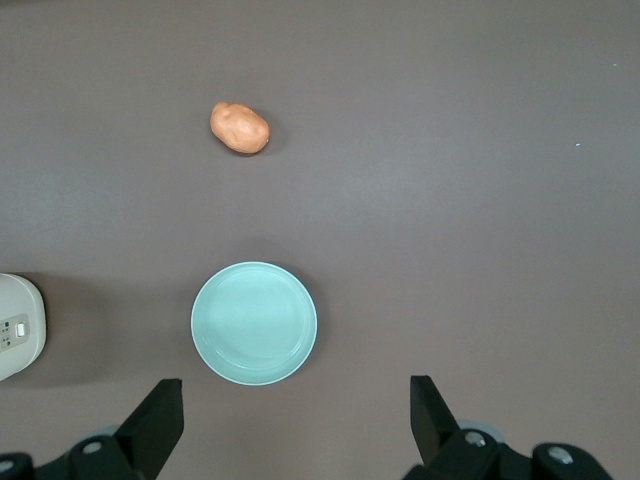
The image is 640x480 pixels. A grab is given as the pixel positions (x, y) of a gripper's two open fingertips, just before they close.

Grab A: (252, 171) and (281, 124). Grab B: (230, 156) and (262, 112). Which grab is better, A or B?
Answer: B

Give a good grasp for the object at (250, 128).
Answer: [[224, 151], [255, 107]]

